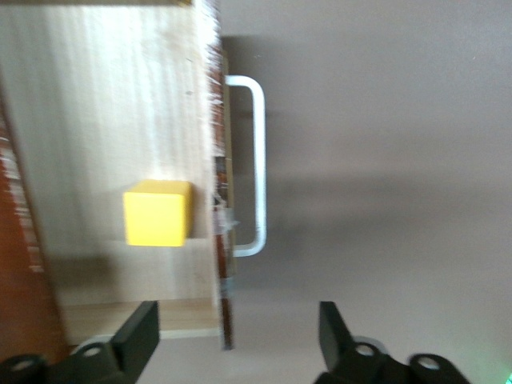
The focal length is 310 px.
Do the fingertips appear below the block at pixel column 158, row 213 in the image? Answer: Yes.
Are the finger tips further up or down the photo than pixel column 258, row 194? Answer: Down.
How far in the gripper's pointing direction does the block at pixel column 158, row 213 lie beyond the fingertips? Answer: 11.1 cm.
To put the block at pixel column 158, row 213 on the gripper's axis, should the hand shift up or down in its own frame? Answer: Up.
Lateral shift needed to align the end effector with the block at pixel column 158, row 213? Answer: Left: 7.8 cm.
